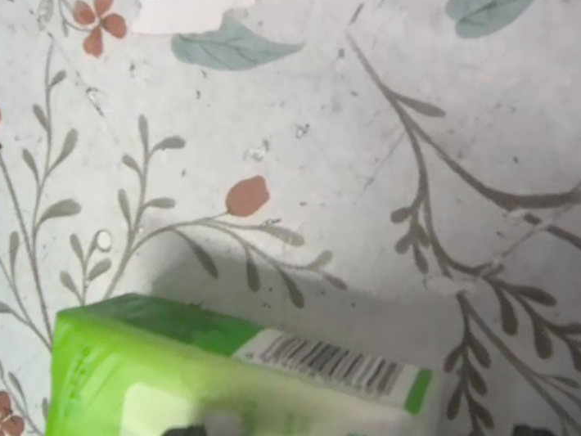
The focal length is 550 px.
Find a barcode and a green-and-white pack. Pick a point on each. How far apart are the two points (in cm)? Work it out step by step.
Barcode: pixel (310, 357), depth ≈ 10.8 cm
Green-and-white pack: pixel (316, 418), depth ≈ 9.0 cm
Difference in the image plane ≈ 0.4 cm
Depth difference = 10.8 - 9.0 = 1.8 cm
Total distance = √(difference in the image plane² + depth difference²) = √(0.4² + 1.8²) = 1.8 cm
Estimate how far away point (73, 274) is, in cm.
13.9
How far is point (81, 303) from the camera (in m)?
0.139
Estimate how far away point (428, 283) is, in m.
0.113
